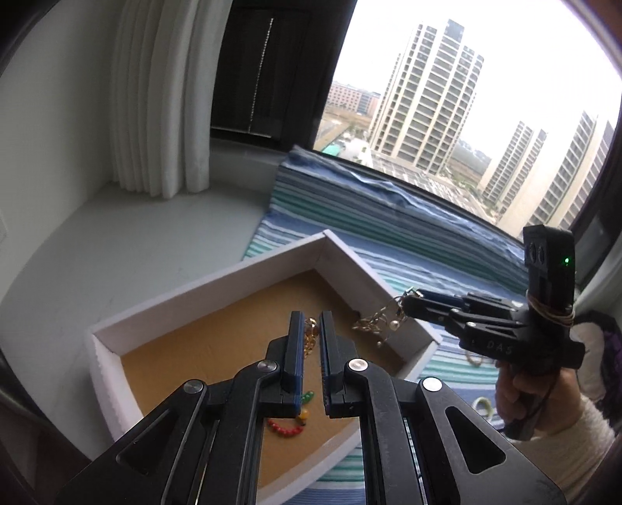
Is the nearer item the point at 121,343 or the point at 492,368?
the point at 121,343

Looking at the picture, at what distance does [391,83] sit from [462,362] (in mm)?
797

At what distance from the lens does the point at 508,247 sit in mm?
672

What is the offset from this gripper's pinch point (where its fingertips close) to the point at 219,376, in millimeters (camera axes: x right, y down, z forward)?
(-141, 153, 195)

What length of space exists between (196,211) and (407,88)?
2.394ft

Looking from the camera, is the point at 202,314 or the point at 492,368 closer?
the point at 202,314

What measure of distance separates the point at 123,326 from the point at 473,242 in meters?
0.913

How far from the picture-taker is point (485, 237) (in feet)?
2.171

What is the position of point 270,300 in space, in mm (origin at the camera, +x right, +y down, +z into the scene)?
(-75, 83, 455)

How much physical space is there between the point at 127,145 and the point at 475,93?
1.083 m

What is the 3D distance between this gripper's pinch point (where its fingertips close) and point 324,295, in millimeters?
369

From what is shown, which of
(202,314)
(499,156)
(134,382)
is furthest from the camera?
(499,156)

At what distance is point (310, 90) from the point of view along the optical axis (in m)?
0.578

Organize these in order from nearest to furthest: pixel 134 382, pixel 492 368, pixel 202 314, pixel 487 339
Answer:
pixel 487 339 → pixel 134 382 → pixel 202 314 → pixel 492 368

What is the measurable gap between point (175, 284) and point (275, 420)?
0.317 metres

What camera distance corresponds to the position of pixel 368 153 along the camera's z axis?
0.727m

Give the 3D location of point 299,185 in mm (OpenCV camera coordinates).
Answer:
(-27, -200, 644)

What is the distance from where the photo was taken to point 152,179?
0.556 metres

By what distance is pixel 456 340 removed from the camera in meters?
0.488

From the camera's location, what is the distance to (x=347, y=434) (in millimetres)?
251

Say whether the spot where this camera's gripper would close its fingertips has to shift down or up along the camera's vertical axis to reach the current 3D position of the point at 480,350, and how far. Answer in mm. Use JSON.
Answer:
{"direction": "down", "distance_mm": 26}

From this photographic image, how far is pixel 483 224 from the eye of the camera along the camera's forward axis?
0.718 m

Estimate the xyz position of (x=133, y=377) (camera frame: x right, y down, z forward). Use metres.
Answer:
(-0.283, 0.194, 0.274)

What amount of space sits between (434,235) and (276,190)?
49.4 cm

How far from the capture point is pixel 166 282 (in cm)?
42.5

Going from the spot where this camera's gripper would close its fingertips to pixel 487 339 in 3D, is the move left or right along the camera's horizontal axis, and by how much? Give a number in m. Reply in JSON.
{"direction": "right", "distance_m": 0.116}
